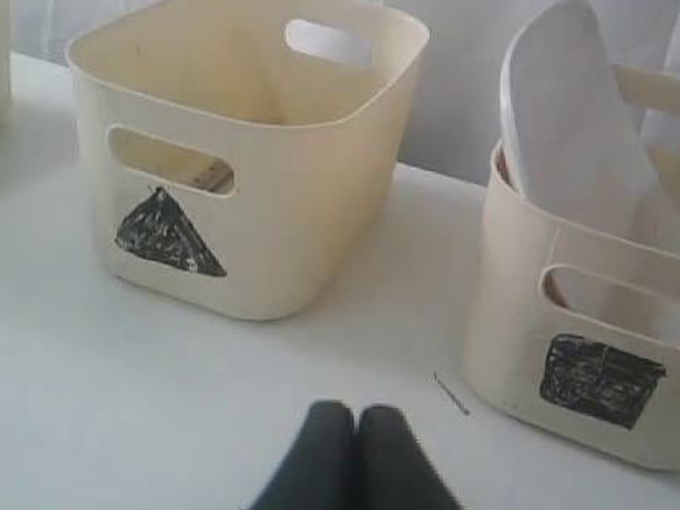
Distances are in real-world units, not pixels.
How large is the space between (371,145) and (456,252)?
14.3 centimetres

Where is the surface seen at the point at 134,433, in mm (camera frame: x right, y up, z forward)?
(-107, -93, 430)

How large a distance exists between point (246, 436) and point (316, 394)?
2.04 inches

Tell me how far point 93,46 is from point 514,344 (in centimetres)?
30.5

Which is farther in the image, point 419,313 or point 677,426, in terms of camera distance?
point 419,313

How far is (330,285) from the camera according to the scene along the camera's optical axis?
1.824ft

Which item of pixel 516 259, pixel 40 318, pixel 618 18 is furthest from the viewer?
pixel 618 18

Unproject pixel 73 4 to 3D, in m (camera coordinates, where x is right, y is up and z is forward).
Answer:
(-0.279, 0.263, 0.857)

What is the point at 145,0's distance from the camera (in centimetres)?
82.0

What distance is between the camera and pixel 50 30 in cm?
88.2

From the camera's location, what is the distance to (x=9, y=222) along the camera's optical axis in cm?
58.6

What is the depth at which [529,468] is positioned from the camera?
1.425 ft

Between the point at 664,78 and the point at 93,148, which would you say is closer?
the point at 93,148

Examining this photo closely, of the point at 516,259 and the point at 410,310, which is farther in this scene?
the point at 410,310

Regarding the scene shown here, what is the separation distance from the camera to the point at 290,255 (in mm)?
485

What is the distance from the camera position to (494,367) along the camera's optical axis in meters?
0.458

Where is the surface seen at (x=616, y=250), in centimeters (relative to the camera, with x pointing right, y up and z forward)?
(13.0, 0.2, 37.9)

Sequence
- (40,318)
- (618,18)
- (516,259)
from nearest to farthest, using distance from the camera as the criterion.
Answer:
1. (516,259)
2. (40,318)
3. (618,18)

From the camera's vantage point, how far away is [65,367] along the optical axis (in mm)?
468

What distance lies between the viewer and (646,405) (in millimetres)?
423

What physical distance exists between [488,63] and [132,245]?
0.376m

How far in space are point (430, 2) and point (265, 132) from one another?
1.160ft

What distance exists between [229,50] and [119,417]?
319 mm
